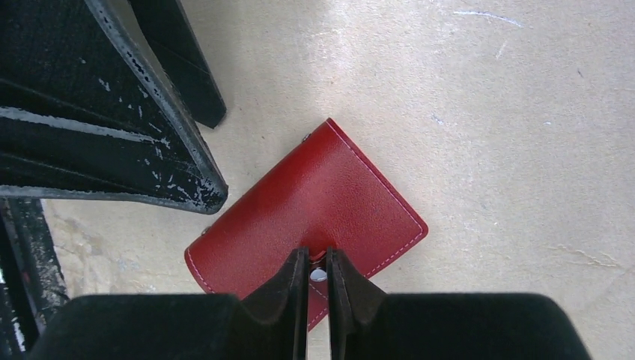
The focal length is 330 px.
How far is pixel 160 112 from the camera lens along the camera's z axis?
92 mm

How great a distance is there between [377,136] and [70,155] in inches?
5.34

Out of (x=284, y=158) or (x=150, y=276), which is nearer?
(x=284, y=158)

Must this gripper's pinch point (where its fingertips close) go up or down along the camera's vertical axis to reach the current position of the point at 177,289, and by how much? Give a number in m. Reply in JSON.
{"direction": "down", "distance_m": 0.028}

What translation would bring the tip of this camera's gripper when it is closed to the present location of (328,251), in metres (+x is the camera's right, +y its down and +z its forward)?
(0.005, -0.005, 0.002)

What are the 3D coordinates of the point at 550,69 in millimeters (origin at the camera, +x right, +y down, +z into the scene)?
(121, -60, 170)

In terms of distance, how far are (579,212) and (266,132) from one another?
18.0cm

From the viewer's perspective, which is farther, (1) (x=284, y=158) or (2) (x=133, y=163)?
(1) (x=284, y=158)

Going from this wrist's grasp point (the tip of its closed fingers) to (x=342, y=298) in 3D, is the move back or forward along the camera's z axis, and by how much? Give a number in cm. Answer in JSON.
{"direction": "back", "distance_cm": 6.1}

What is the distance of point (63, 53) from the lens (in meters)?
0.077

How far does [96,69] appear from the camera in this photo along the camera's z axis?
81mm

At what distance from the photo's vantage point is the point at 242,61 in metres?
0.177

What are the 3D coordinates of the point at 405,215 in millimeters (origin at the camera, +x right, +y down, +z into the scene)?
(39, 15, 153)

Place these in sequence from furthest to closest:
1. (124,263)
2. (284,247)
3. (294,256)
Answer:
(124,263), (284,247), (294,256)

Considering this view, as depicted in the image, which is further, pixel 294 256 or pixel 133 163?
pixel 294 256

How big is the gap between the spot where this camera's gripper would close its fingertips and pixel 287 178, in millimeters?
43

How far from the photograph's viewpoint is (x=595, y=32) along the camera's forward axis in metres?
0.167

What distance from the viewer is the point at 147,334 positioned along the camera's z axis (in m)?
0.031

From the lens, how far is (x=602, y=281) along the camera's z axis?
7.23 inches

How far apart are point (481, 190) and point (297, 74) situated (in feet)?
0.395

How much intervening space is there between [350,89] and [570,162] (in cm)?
12.7

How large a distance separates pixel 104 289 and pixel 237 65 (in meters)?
0.159

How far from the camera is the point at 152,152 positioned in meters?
0.099

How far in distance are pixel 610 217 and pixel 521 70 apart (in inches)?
3.79

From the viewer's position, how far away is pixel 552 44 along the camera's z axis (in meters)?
0.169

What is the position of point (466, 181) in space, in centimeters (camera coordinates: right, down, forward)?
(7.9, -0.1, 18.0)

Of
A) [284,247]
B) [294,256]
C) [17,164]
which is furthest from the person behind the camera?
[284,247]
